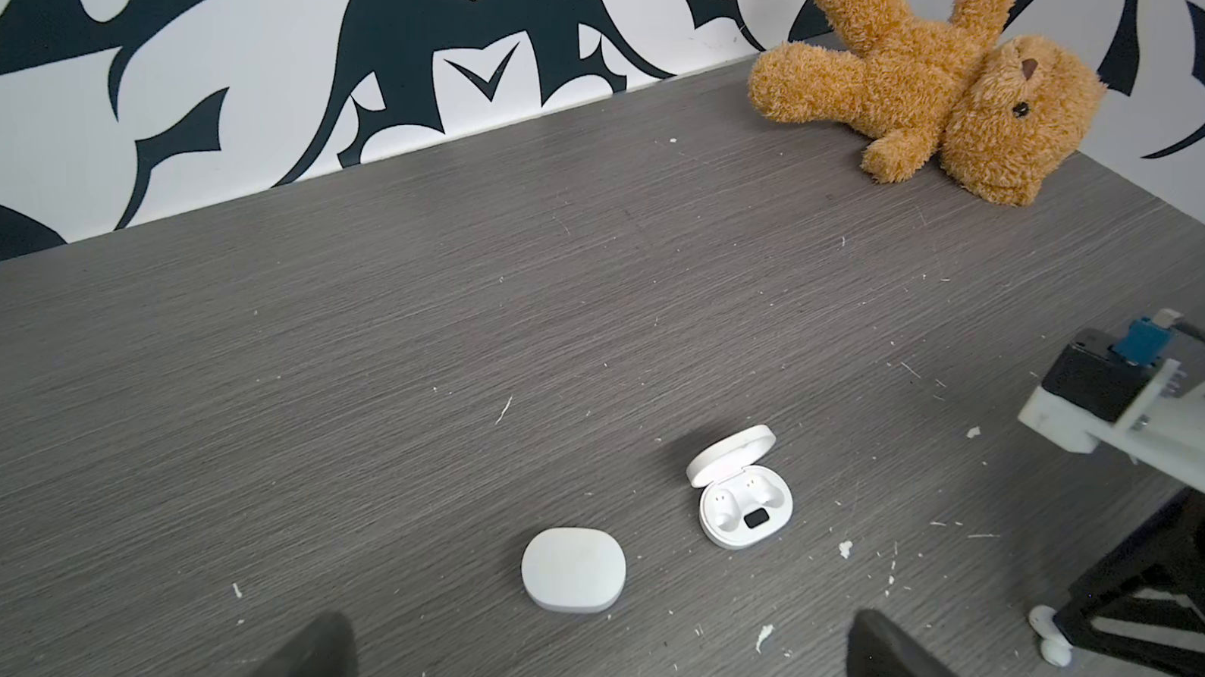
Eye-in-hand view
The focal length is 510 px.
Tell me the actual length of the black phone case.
no black phone case visible
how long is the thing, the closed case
6.0 cm
